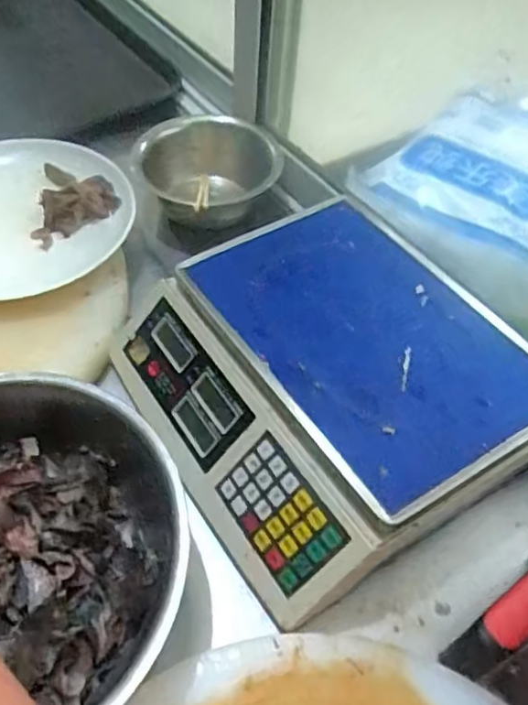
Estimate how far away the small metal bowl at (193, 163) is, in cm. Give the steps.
Endpoints: (132, 166), (284, 166)
Physical size: about 20.0 cm
Size in the image = 284 - 132 = 152 px
Focal length: about 620 px
Depth = focal length * physical size / size in the image = 620 * 20.0 / 152 = 81.6 cm
